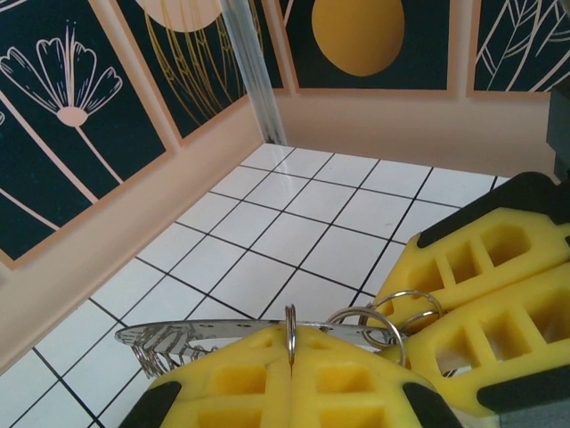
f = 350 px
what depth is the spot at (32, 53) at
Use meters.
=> 0.485 m
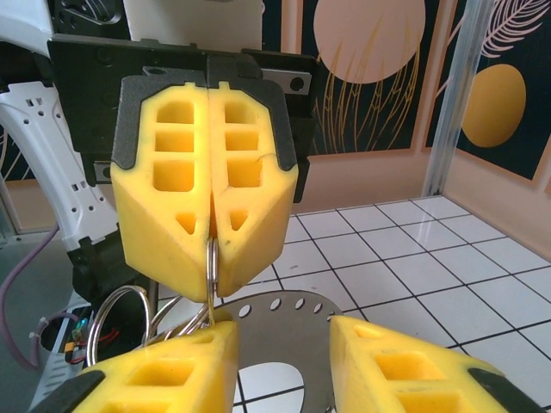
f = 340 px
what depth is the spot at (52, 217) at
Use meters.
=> 0.705 m
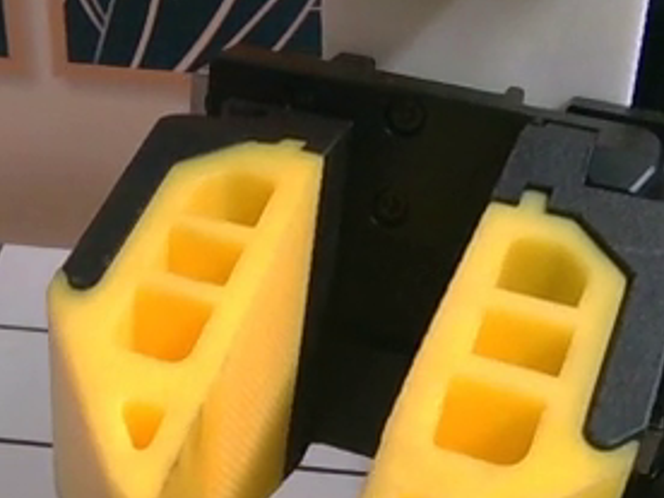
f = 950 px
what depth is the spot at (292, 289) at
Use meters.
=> 0.134 m
